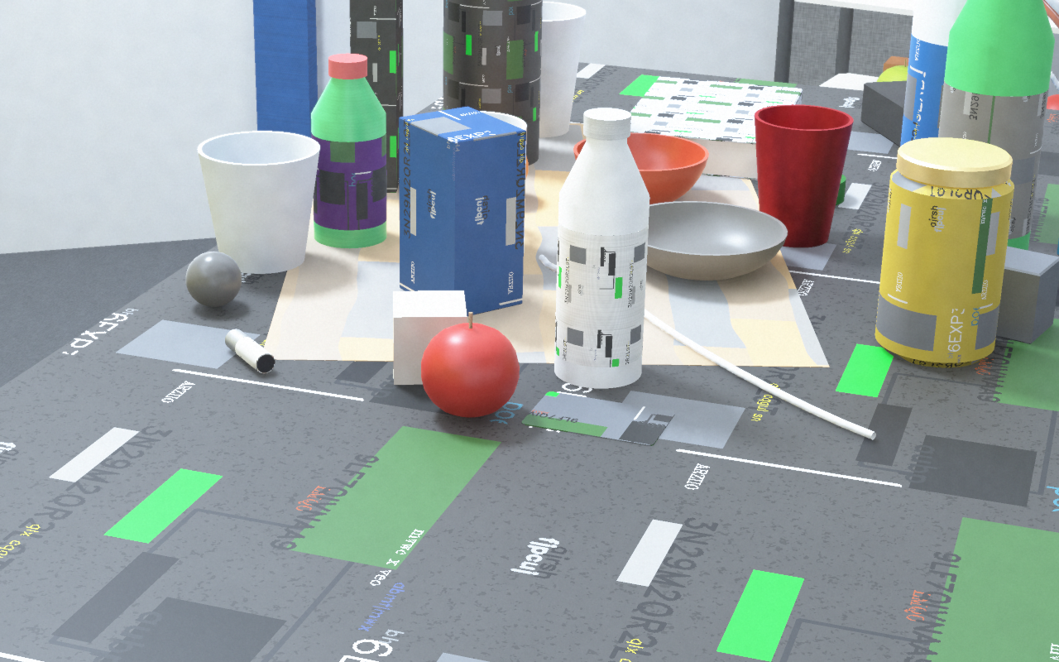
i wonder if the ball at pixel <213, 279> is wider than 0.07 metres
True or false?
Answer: False
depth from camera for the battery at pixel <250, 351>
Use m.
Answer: 1.23
